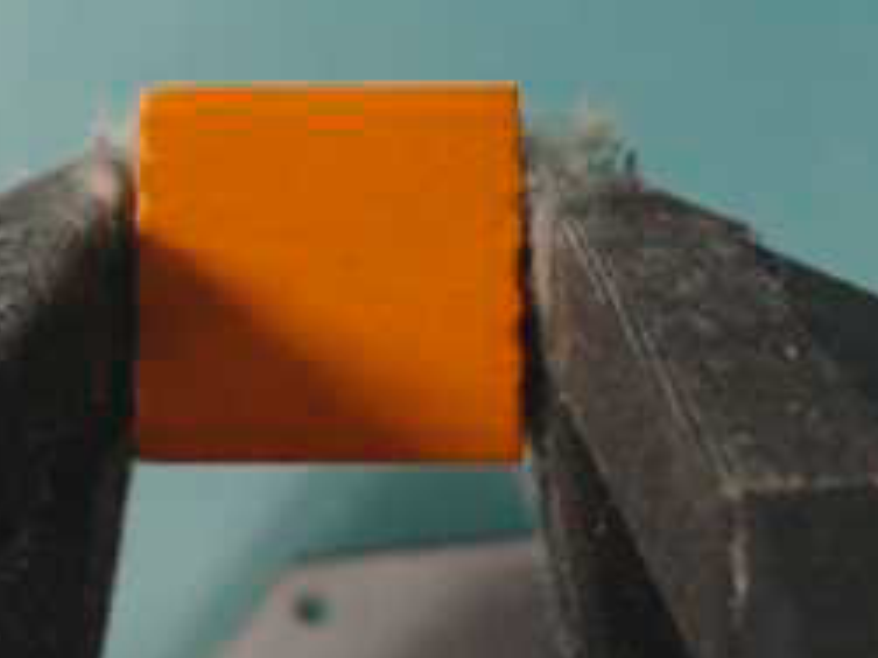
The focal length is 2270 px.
Operator: Looking at the picture, what's the actual width of the block near (323, 264)? Roughly is fine. Don't use digits.
Robot: twenty-four millimetres
